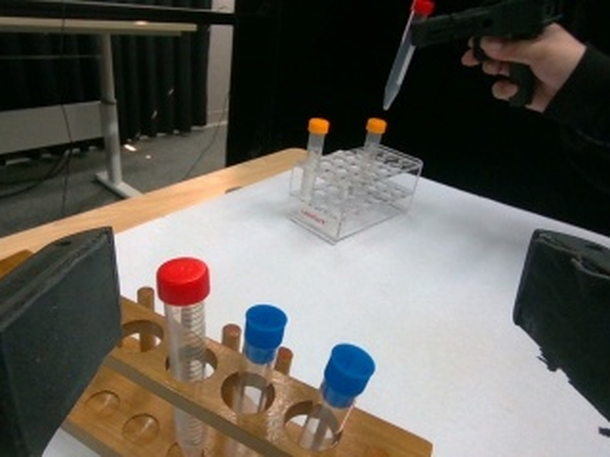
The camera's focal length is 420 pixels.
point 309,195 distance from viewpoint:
0.488 m
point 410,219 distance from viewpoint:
0.548 m
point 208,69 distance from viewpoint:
2.696 m
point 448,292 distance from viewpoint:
0.415 m
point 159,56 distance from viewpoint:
2.305 m
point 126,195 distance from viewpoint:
1.772 m
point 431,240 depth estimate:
0.506 m
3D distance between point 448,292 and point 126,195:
1.655 m
